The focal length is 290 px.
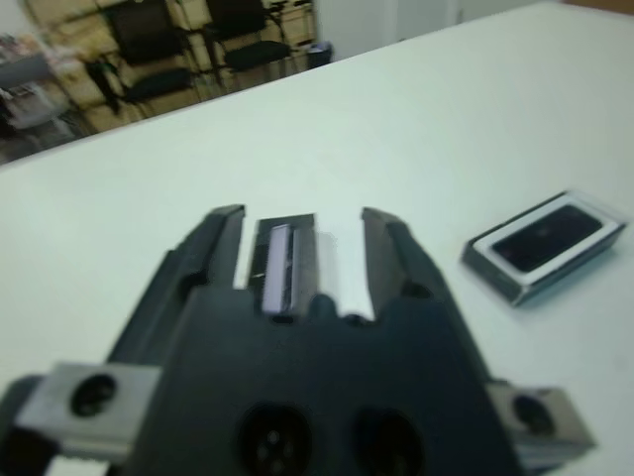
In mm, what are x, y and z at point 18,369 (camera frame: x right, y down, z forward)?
(-219, 101, 221)

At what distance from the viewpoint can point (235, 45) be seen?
2315 mm

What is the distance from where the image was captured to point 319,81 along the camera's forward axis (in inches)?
21.32

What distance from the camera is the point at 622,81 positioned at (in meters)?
0.369

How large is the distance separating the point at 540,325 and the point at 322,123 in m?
0.352

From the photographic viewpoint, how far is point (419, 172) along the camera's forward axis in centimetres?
30.9

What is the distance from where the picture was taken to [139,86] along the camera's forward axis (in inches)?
77.50

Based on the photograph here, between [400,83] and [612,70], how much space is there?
29.5 cm

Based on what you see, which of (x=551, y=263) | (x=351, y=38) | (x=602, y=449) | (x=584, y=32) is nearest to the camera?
(x=602, y=449)

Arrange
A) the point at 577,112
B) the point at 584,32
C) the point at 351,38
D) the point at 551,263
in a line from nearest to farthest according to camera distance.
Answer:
the point at 551,263, the point at 577,112, the point at 584,32, the point at 351,38

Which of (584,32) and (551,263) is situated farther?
(584,32)

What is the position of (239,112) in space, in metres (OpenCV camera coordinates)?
(-0.105, -0.221, 0.510)

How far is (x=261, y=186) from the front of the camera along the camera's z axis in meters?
0.342

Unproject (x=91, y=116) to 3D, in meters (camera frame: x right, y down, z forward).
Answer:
(-1.581, -0.935, 2.208)

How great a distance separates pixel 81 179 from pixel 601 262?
590mm

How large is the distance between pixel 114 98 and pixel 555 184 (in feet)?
7.666

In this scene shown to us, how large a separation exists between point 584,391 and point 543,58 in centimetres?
53.1

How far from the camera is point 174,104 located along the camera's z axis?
2348 mm

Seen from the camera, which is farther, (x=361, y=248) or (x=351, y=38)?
(x=351, y=38)

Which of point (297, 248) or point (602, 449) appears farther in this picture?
point (297, 248)

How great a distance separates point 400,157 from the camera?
0.334 meters

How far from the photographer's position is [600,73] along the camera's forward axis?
15.43 inches

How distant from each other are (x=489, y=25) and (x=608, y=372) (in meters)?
0.724
